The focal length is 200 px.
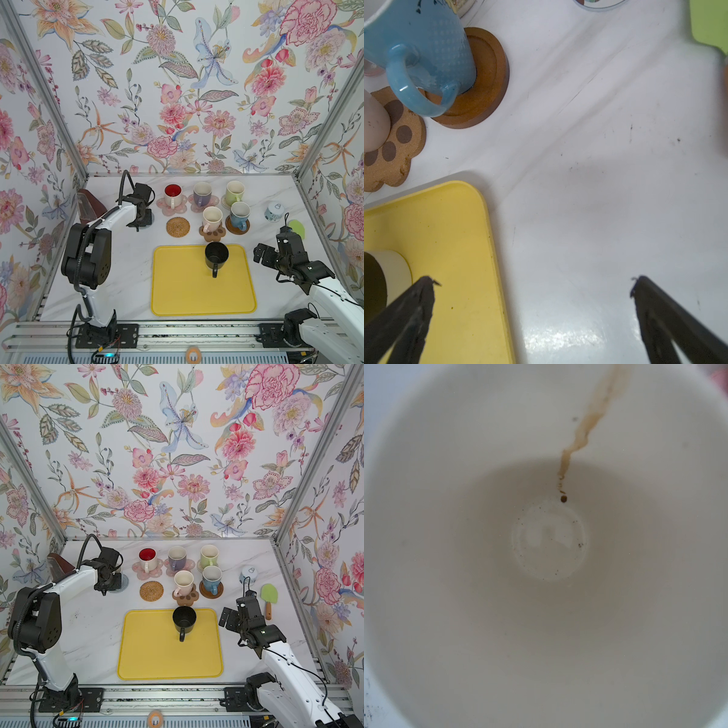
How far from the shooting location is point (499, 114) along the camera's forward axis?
210 mm

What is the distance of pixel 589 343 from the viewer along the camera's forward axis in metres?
0.172

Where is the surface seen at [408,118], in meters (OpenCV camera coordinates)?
(-0.162, -0.070, 0.225)

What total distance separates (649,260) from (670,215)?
0.124 feet

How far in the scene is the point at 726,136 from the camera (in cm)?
17.1

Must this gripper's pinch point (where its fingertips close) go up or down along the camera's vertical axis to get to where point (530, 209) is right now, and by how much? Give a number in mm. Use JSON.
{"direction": "up", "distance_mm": 22}

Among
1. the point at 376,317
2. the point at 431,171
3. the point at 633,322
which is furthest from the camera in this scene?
the point at 431,171

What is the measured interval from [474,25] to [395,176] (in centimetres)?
19.0

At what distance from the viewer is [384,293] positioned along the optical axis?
0.170 metres

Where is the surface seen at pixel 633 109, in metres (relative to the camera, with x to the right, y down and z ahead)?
(0.077, -0.062, 0.186)

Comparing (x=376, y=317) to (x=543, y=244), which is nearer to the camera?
(x=376, y=317)

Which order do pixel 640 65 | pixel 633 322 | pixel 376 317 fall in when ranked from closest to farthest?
1. pixel 376 317
2. pixel 633 322
3. pixel 640 65

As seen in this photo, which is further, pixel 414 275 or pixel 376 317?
pixel 414 275

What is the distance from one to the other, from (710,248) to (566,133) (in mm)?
141

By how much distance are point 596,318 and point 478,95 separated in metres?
0.222

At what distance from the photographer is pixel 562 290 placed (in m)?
0.180

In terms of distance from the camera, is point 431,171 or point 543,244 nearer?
point 543,244

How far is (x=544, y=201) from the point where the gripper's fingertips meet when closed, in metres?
0.099

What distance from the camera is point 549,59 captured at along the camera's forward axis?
0.679 ft

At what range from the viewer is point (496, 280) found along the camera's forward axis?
18.1 cm

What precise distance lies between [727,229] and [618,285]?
0.090m

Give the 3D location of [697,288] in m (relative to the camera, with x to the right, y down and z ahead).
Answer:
(0.111, 0.074, 0.164)

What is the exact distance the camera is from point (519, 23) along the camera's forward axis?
0.717 feet

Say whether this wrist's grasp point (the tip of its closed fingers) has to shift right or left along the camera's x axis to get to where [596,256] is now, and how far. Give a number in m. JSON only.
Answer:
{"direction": "right", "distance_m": 0.050}

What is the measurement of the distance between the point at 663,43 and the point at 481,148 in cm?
19.6

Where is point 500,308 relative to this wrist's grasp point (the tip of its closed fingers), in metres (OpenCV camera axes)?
(-0.031, 0.056, 0.082)

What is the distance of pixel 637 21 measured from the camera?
0.638 feet
